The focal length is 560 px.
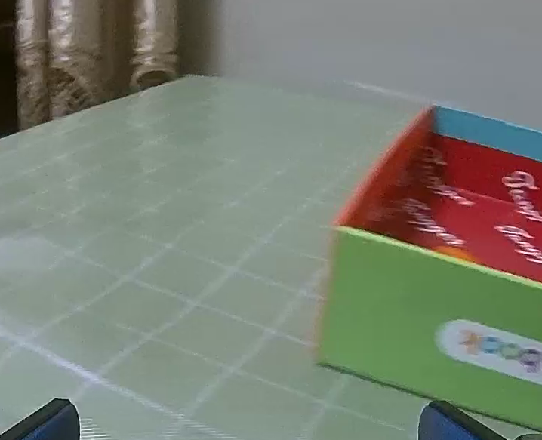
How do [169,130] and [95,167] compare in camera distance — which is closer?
[95,167]

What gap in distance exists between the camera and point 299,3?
26.55 inches

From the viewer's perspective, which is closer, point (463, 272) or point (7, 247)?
point (463, 272)

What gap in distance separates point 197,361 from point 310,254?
105mm

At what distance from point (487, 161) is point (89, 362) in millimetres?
304

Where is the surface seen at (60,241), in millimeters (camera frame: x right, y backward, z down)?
(-109, -278, 10)

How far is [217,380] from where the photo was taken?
0.194 meters

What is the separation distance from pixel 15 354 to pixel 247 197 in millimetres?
191

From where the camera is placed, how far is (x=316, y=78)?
2.288 feet

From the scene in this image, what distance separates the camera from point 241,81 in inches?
27.17

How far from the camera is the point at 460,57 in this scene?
60.7 centimetres

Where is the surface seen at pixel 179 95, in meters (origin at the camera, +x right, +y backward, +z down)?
(-0.098, -0.598, -0.136)

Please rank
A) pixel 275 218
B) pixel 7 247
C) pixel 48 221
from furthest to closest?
pixel 275 218 → pixel 48 221 → pixel 7 247

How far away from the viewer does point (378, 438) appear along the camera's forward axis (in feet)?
0.569

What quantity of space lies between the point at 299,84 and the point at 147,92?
206mm

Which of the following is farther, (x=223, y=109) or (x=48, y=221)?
(x=223, y=109)

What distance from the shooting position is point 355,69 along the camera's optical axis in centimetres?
67.1

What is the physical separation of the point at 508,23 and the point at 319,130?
0.884ft

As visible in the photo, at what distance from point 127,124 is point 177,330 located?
12.21 inches

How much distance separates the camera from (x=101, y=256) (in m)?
0.269

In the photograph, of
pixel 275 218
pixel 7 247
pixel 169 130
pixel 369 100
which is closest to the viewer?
pixel 7 247

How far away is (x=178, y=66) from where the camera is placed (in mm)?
786

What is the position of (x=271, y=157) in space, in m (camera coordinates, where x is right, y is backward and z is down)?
(0.000, -0.428, -0.048)
